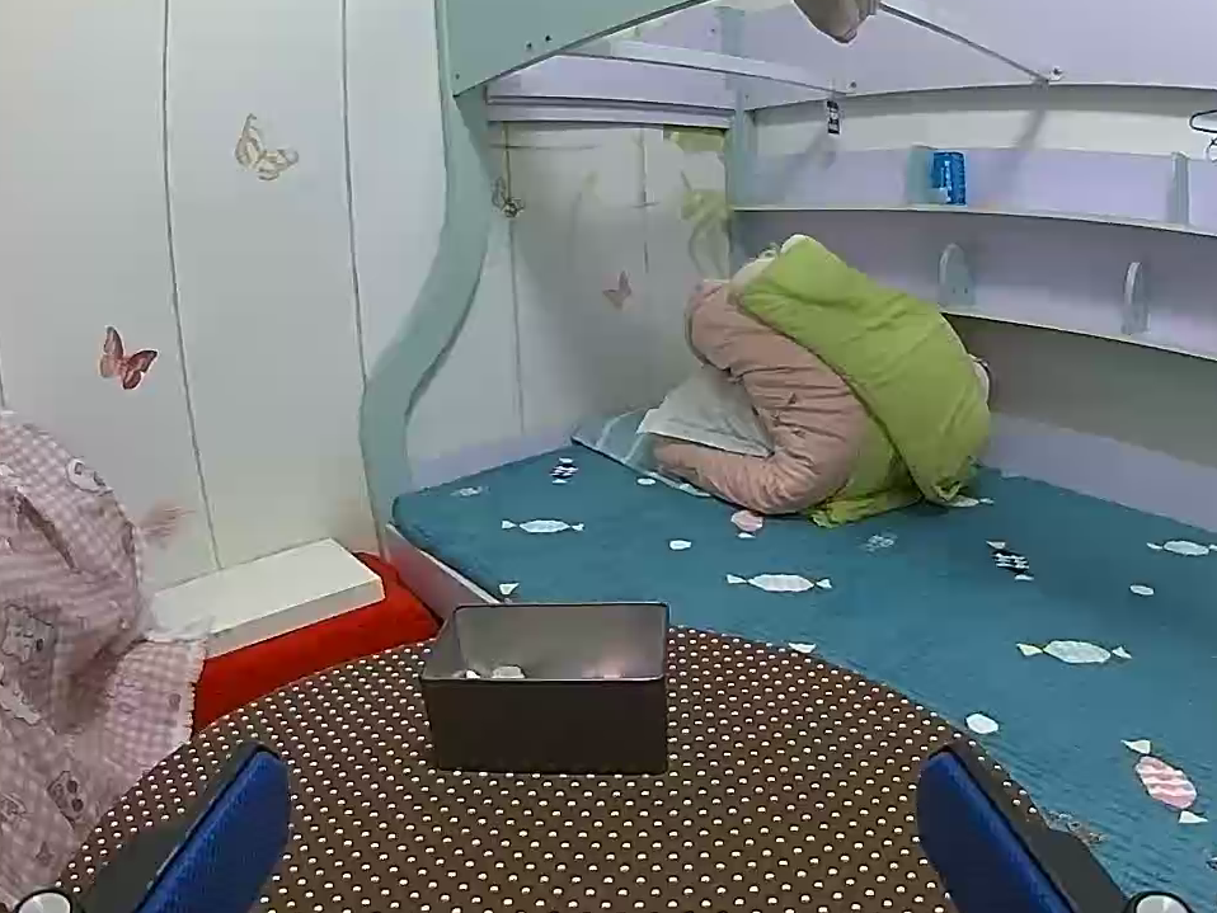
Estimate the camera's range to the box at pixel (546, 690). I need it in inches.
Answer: around 17 in
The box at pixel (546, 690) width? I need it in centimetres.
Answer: around 14 cm
